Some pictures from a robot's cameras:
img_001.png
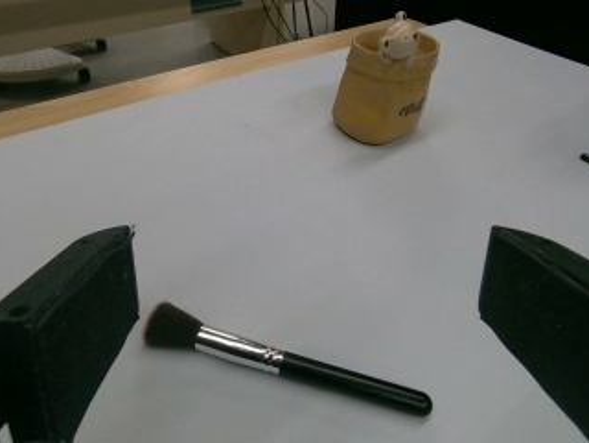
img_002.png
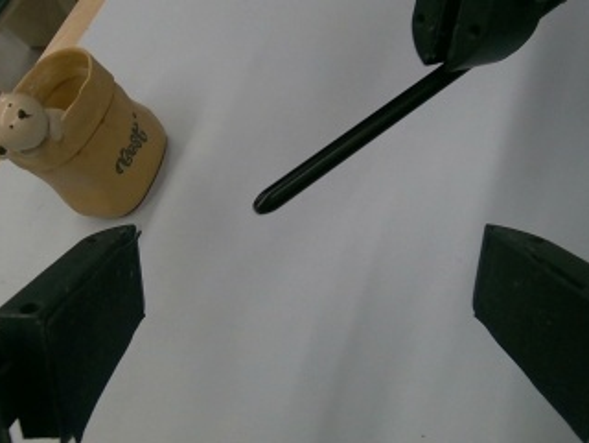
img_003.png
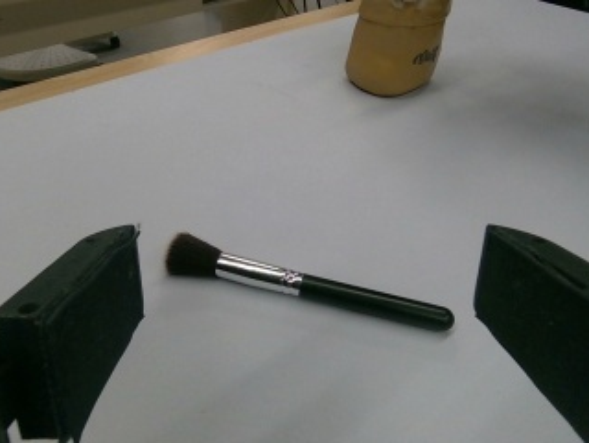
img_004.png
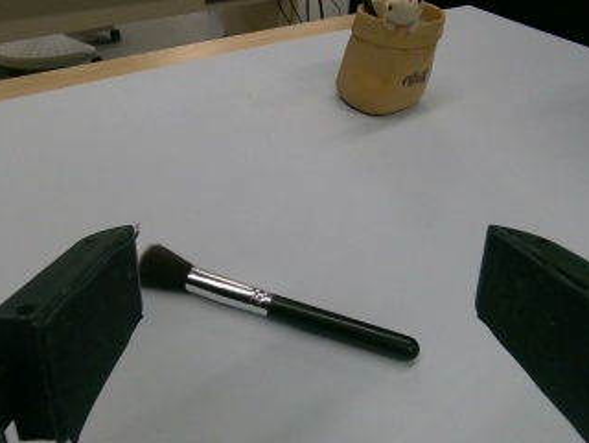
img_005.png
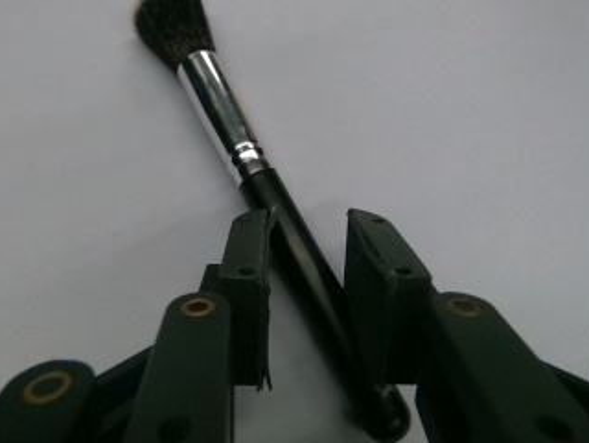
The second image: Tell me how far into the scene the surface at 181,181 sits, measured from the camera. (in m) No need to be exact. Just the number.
0.26
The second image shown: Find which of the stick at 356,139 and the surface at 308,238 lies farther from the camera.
surface at 308,238
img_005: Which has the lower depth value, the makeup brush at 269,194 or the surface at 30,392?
surface at 30,392
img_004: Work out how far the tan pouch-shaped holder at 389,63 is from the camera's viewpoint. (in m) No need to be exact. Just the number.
0.33
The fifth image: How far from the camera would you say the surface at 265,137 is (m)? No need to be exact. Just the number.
0.13
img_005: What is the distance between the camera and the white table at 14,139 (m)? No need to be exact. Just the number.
0.12
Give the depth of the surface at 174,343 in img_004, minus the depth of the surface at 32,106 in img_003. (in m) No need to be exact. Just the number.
-0.16
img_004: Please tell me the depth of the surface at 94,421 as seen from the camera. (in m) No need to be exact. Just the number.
0.16
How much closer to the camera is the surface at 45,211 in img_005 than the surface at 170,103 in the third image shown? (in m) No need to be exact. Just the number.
0.24
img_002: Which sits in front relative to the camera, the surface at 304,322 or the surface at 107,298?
surface at 107,298
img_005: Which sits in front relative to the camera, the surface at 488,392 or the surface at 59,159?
surface at 488,392
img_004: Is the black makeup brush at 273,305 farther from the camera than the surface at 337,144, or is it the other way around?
surface at 337,144
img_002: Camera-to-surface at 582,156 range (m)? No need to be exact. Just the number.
0.19
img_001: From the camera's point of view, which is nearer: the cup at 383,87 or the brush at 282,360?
brush
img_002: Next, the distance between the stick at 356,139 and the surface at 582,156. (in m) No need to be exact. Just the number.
0.14
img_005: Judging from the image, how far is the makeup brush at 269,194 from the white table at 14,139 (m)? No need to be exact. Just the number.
0.08
